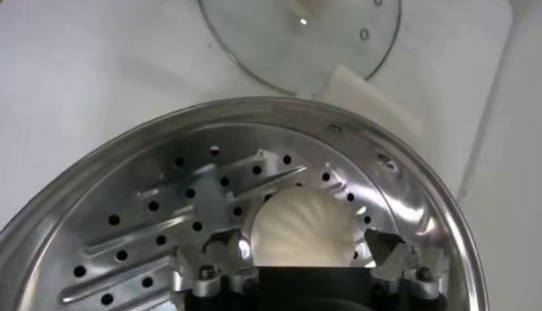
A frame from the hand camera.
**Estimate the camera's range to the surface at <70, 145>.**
That's 34.3 centimeters.

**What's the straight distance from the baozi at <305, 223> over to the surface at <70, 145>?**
roughly 26.4 centimeters

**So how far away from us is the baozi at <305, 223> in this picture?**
Approximately 21.6 centimeters.

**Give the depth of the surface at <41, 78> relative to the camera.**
Estimated at 33.6 centimeters.

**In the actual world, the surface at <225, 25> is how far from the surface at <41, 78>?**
They're about 19.7 centimeters apart.

